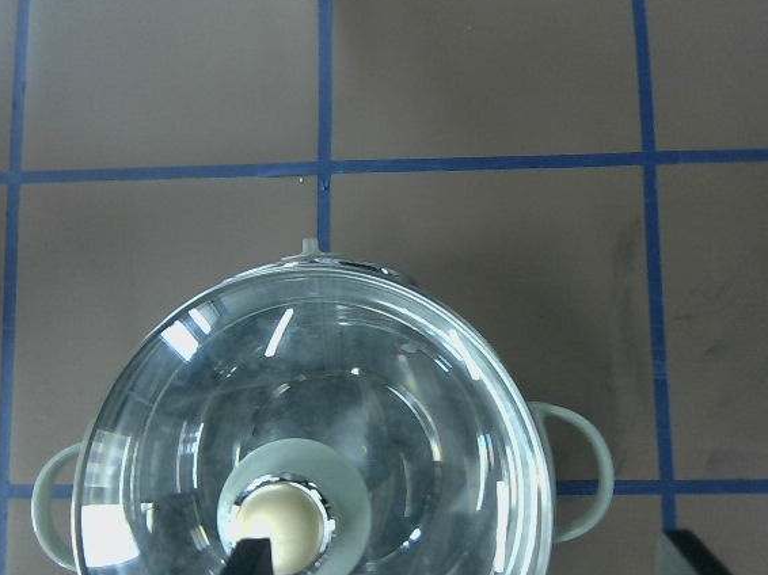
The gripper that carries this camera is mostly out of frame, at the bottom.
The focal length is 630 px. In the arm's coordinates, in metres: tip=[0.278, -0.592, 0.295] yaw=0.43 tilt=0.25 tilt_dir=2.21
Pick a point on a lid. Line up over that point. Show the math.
Lid: at (311, 407)
Where the gripper would land: (454, 468)
Offset right in the image ≈ -0.091 m
Offset up in the image ≈ 0.037 m
Image right, in the arm's axes = (cos(yaw), sin(yaw)) = (cos(0.43), sin(0.43)) = (0.909, 0.417)
Image up, in the arm's axes = (-sin(yaw), cos(yaw)) = (-0.417, 0.909)
Move = offset right × image right + offset up × image up = -0.091 × (0.909, 0.417) + 0.037 × (-0.417, 0.909) = (-0.098, -0.004) m
Target = tip + move = (0.278, -0.592) + (-0.098, -0.004) = (0.180, -0.596) m
Distance to move = √((-0.098)² + (-0.004)²) = 0.098 m
Lined up before moving (within 0.02 m)? 0.098 ≥ 0.02, so no
